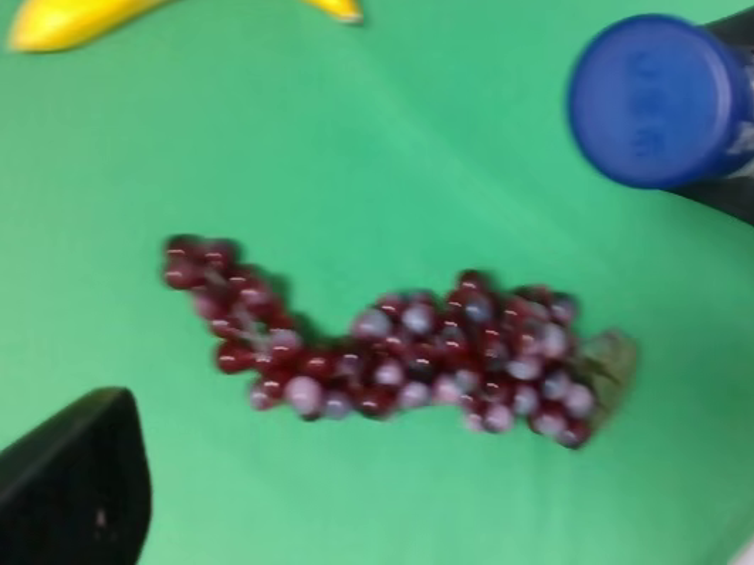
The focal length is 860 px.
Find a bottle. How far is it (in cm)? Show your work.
Position in the image: (673, 107)
Opposite edges: (648, 187), (720, 43)
Size in the image = √((720 - 648)² + (187 - 43)²) = 161 px
True size ≈ 4.6 cm
Distance from the camera = focal length × true size / size in the image = 860 × 4.6 / 161 = 24.6 cm
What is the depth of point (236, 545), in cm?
46.0
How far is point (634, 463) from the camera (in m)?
0.522
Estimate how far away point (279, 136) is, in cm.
51.1
